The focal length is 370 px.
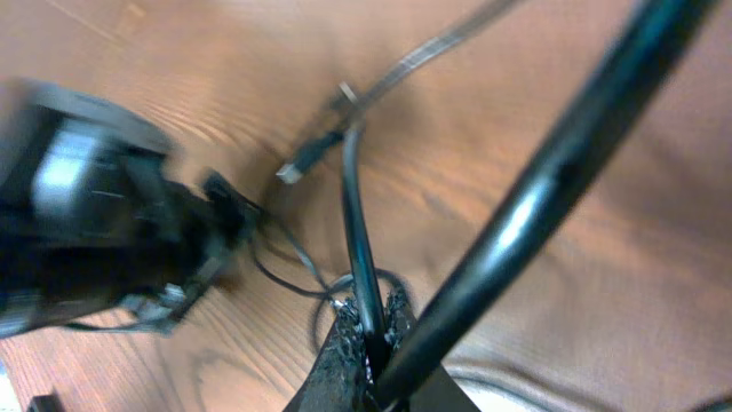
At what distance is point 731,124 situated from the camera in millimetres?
198

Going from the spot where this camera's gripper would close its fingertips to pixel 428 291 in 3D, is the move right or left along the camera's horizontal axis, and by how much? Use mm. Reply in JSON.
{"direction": "right", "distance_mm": 46}

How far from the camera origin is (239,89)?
46.2 centimetres

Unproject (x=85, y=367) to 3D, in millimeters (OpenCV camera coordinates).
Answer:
(-350, 206, 463)

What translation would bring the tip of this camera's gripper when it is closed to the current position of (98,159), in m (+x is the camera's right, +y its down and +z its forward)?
(-0.116, -0.055, 0.067)

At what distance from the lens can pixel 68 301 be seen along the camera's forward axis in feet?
0.601

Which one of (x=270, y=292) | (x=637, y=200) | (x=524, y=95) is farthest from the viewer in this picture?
(x=270, y=292)

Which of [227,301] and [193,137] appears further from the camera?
[193,137]

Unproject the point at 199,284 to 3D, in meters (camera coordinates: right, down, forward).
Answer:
(-0.122, 0.060, 0.276)

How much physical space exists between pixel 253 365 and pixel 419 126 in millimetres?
249

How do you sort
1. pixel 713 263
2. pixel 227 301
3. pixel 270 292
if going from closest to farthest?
pixel 713 263 → pixel 270 292 → pixel 227 301

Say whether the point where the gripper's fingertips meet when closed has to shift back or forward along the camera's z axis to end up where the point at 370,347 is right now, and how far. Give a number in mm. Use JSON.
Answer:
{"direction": "back", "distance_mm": 17}

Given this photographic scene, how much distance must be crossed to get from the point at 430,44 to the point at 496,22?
0.184 ft

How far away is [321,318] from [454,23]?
0.271 metres

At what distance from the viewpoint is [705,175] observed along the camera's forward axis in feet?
0.647

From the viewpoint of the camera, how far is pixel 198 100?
20.03 inches

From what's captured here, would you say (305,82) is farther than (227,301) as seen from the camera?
Yes

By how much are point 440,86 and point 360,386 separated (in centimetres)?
28.0

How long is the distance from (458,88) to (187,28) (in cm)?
51.0

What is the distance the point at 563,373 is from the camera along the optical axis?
8.07 inches

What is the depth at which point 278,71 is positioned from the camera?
1.409ft

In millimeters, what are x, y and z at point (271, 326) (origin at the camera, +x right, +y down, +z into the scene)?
(-80, 107, 324)

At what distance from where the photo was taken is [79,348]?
1.586ft

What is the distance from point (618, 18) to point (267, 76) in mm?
345

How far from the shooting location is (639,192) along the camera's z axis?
211 millimetres

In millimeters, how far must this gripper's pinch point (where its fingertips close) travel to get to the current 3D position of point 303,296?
230

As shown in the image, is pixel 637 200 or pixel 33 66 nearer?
pixel 637 200
